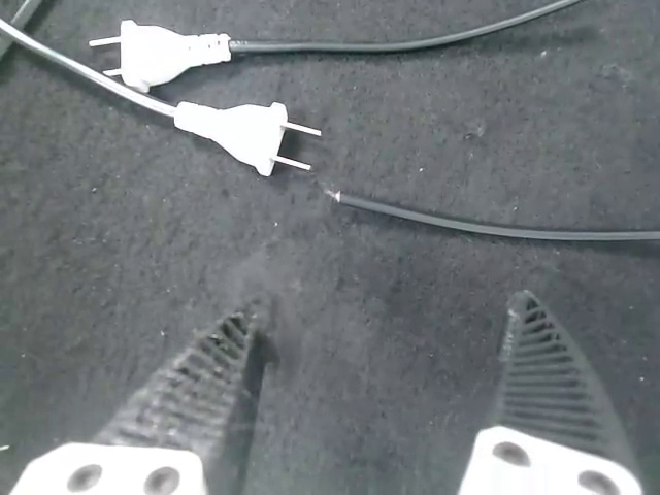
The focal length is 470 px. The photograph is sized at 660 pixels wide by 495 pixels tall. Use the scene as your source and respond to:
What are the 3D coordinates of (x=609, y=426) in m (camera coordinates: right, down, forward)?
(0.050, 0.032, 0.082)

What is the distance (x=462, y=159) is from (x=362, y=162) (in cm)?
3.5

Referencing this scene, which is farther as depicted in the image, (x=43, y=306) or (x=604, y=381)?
(x=43, y=306)

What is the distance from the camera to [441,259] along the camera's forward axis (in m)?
0.161

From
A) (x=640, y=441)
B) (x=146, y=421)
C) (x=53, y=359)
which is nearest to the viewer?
(x=146, y=421)

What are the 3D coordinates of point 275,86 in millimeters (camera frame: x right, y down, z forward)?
(-18, -58, 174)

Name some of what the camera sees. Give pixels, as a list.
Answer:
- thin black wire (496, 228)

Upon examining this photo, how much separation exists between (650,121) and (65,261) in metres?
0.213

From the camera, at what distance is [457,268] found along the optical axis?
0.160m

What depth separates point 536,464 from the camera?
73mm

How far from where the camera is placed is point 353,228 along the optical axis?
166mm

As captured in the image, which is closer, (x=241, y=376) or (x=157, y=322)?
(x=241, y=376)

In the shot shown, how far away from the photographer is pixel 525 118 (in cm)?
16.4

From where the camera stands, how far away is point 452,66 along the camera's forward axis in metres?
0.168

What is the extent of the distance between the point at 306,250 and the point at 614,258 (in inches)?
4.03

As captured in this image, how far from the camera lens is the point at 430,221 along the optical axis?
0.531ft

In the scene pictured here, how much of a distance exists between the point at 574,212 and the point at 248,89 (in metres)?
0.124

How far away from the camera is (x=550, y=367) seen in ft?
0.321
